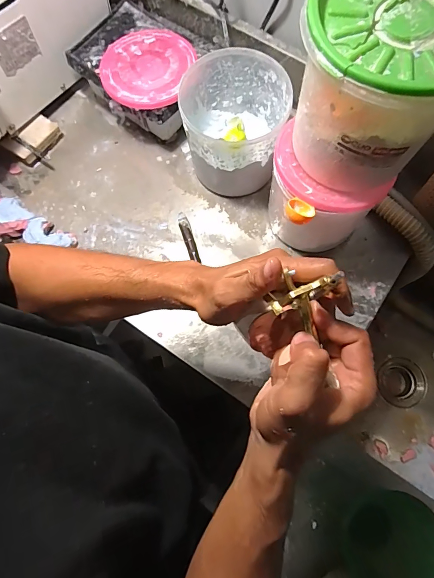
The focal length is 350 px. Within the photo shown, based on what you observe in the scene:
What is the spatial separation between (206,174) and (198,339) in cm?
26.6

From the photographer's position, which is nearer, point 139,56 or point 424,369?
point 139,56

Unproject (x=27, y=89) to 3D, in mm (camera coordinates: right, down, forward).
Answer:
(-312, -329, 577)

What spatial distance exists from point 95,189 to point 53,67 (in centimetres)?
21.1

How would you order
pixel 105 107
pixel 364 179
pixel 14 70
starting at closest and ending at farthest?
pixel 364 179
pixel 14 70
pixel 105 107

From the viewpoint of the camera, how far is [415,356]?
2.670 feet

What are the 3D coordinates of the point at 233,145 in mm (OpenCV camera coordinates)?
(23, -193, 467)

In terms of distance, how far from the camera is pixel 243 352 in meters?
0.540

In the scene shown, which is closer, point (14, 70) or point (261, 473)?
point (261, 473)

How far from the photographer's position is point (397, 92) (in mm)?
265

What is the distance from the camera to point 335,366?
281 mm

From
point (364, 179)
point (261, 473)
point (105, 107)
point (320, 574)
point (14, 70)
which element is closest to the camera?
point (261, 473)

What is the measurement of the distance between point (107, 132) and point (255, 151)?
320mm

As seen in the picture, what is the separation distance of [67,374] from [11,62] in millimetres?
505

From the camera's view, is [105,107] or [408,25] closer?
[408,25]

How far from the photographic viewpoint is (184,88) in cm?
50.7

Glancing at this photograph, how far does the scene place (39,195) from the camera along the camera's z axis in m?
0.620

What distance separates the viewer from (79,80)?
0.656 meters

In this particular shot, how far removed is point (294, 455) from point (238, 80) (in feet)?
1.743

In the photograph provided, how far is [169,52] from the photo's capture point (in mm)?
567

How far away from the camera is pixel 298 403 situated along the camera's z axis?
0.735 ft

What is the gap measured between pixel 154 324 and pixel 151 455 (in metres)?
0.215

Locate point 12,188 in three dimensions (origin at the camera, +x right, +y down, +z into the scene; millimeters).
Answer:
(-361, -178, 624)
